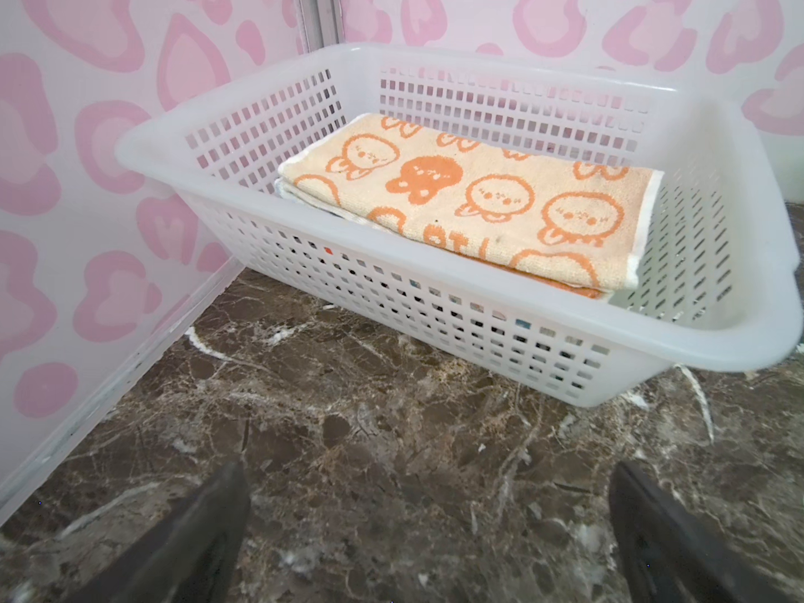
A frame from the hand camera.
left/right shift for the white basket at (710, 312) = Right 11.8 cm
left or right from the fingertips to the orange-on-cream towel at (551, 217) = Right
measured depth of the orange-on-cream towel = 25.4 cm
